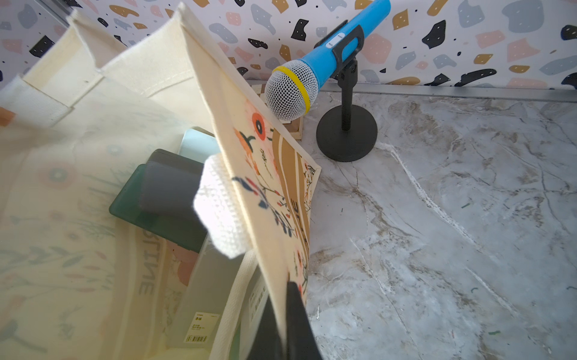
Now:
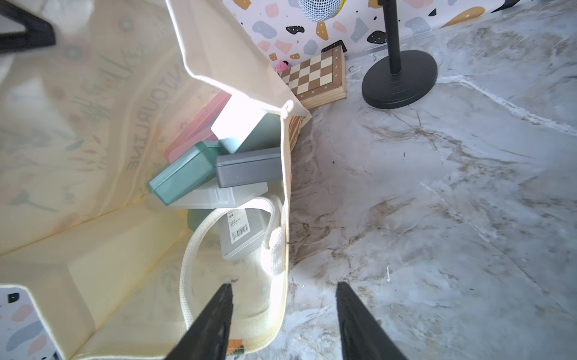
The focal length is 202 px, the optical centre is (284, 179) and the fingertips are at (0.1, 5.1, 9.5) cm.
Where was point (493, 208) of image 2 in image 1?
[392, 269]
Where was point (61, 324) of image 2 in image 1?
out of view
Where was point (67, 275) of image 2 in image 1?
out of view
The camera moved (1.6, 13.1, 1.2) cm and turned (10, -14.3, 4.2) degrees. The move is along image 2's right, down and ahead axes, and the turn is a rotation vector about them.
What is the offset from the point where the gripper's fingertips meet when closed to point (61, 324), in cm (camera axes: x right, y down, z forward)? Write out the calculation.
In image 1: out of view, so can't triangulate
Depth by eye: about 15.2 cm
Right of the camera: about -16.8 cm
Down from the camera: about 10.2 cm
Offset = (right, down, depth) - fingertips = (-16.8, 10.2, 15.2) - (0.1, 5.1, 9.5) = (-16.9, 5.1, 5.7) cm
Between the fingers? no
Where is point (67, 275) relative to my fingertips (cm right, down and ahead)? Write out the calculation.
In image 1: out of view, so can't triangulate
Depth by eye: about 17.6 cm
Right of the camera: about -18.9 cm
Down from the camera: about 7.9 cm
Offset = (right, down, depth) - fingertips = (-18.9, 7.9, 17.6) - (0.1, 5.1, 9.5) = (-19.0, 2.8, 8.1) cm
Between the fingers? no
